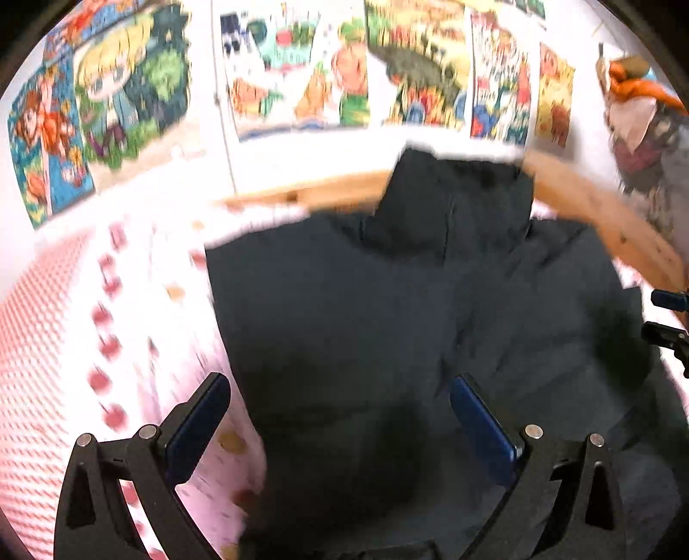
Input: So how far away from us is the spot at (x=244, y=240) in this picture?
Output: 0.219 meters.
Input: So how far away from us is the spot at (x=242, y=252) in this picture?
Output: 0.209 meters.
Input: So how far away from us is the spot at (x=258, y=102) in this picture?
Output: 0.356 meters.
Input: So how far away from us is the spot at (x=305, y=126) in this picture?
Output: 0.417 meters.
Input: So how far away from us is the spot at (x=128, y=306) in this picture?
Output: 0.151 meters.
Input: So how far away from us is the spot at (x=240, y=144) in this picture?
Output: 0.402 meters.
